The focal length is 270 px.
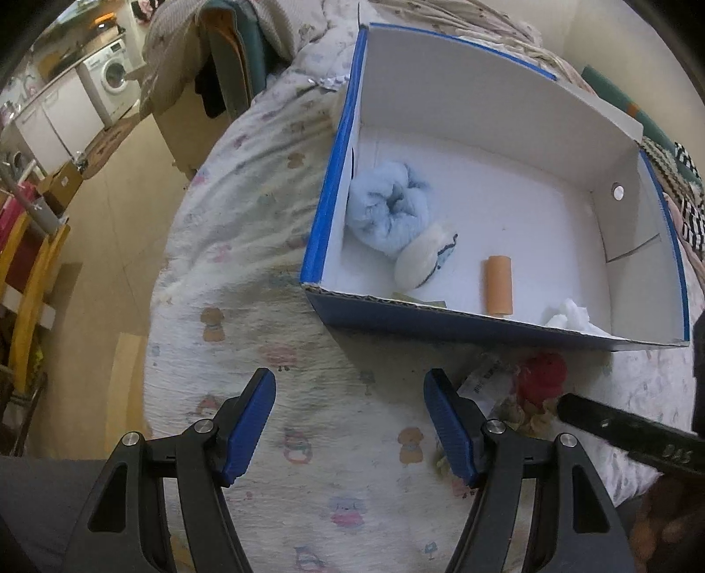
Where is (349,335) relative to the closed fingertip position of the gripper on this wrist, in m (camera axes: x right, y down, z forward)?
(0.000, -0.009, 0.066)

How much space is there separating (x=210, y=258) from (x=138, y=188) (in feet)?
4.062

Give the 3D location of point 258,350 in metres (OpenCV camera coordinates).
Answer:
(-0.068, 0.037, 0.191)

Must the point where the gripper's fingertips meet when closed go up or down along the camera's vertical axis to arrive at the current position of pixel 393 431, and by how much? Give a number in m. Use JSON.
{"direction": "down", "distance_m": 0.058}

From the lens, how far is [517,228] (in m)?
0.226

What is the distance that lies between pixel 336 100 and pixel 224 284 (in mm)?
323

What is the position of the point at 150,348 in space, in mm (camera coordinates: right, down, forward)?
(-167, 41, 181)

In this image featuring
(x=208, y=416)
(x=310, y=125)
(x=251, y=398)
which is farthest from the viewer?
(x=310, y=125)

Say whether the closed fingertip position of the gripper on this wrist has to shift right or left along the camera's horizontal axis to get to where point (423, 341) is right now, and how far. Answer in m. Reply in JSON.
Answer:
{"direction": "right", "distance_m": 0.055}

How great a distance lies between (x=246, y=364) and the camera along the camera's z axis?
0.187m

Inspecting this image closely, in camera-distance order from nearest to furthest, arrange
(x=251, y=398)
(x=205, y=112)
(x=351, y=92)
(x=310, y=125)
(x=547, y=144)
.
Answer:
1. (x=251, y=398)
2. (x=351, y=92)
3. (x=547, y=144)
4. (x=310, y=125)
5. (x=205, y=112)

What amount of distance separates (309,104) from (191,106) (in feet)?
1.674

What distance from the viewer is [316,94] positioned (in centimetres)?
34.6

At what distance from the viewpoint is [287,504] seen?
14.5 cm

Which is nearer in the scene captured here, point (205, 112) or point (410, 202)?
point (410, 202)

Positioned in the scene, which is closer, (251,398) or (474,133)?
(251,398)

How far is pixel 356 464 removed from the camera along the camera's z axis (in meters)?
0.162

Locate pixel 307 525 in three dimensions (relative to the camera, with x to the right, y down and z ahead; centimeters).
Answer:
(-2.9, 15.5, 13.8)

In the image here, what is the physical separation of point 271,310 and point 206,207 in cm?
13.9

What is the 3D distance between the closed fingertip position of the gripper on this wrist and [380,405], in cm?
6.7

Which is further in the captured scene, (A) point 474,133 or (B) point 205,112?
(B) point 205,112

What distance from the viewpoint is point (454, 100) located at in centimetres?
19.6

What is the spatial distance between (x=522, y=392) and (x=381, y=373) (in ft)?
0.381

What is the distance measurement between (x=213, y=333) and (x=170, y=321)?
0.044 metres

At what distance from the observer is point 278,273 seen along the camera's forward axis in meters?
0.213

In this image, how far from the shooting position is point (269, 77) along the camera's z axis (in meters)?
0.376

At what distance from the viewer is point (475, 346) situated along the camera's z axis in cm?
19.7
